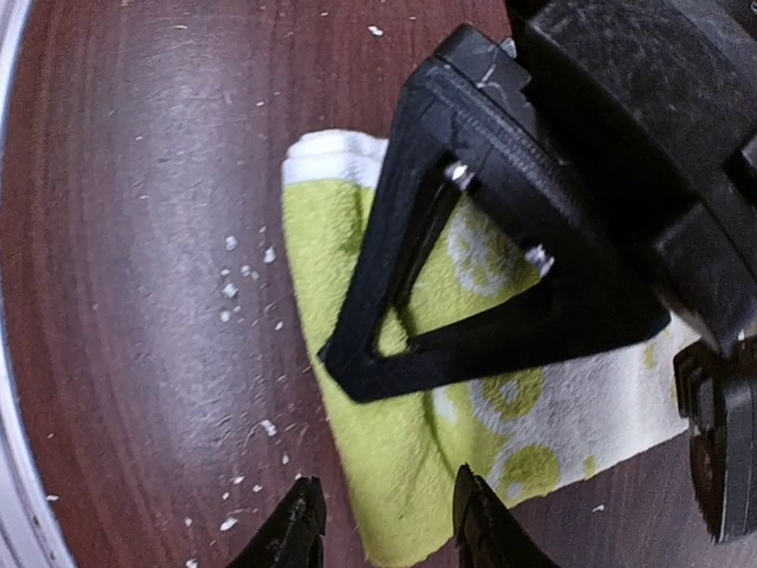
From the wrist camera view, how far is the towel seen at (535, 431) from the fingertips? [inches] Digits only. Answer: 2
